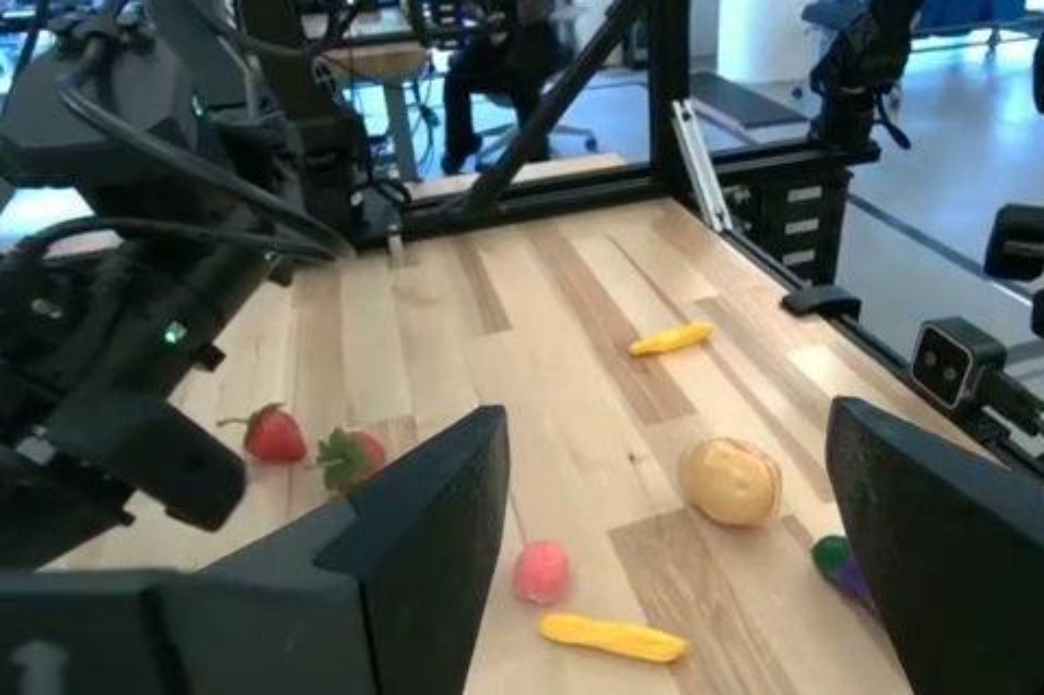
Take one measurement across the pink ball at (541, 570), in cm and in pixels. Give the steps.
Real size ≈ 2.9 cm
Edge pixels: (541, 541), (541, 604)
Size in the image = 604 - 541 = 63 px
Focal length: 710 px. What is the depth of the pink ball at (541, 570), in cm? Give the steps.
Depth = focal length × real size / size in the image = 710 × 2.9 / 63 = 32.7 cm
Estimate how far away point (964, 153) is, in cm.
353.6
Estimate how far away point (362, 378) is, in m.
0.518
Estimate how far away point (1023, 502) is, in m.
0.071
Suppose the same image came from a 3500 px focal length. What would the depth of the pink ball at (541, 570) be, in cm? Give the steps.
Depth = focal length × real size / size in the image = 3500 × 2.9 / 63 = 161.1 cm
